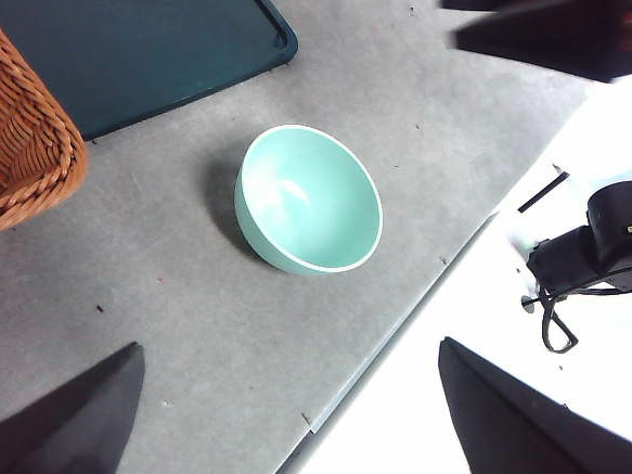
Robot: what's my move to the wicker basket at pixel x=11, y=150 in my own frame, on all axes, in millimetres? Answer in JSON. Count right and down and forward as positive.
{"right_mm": -169, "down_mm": -15, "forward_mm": 190}
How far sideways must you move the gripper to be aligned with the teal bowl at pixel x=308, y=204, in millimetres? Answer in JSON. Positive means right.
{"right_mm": 12}
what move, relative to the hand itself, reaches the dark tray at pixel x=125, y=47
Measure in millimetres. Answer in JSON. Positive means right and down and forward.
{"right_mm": -135, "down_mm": -73, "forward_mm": 317}
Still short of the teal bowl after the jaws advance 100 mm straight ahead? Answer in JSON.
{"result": true}
